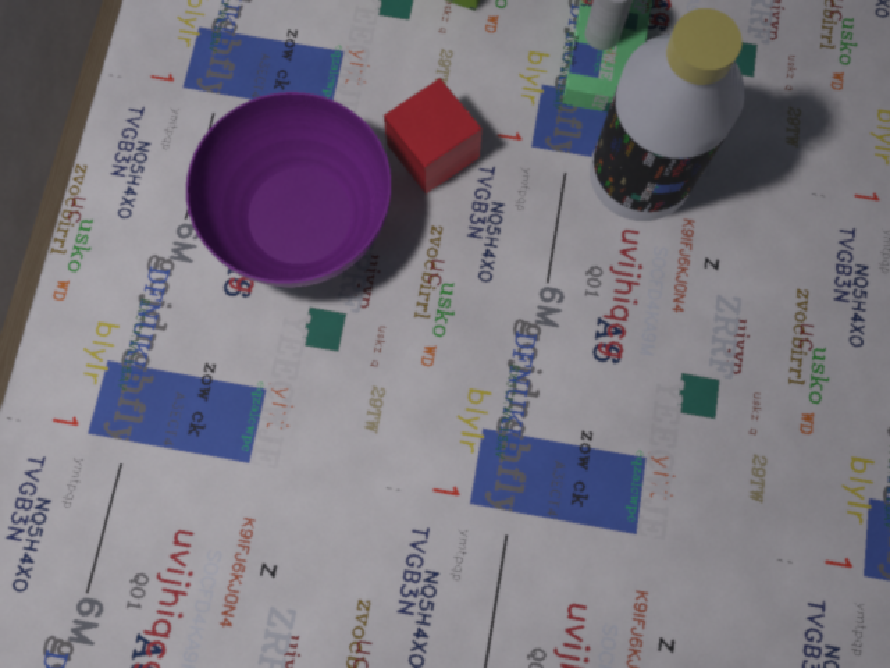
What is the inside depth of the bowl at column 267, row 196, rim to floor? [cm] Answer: 4
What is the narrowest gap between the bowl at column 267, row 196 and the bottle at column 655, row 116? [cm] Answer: 11
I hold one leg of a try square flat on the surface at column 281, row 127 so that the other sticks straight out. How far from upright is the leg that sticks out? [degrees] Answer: 60
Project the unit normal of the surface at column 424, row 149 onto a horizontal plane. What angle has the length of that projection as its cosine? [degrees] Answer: 89
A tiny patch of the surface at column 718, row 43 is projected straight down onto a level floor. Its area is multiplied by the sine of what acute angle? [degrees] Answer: 90
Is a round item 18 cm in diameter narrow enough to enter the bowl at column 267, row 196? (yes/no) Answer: No.
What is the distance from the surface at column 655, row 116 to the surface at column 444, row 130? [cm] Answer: 12
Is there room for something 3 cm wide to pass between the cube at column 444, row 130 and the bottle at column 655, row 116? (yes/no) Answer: Yes.
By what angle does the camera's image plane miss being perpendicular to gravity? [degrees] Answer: 14
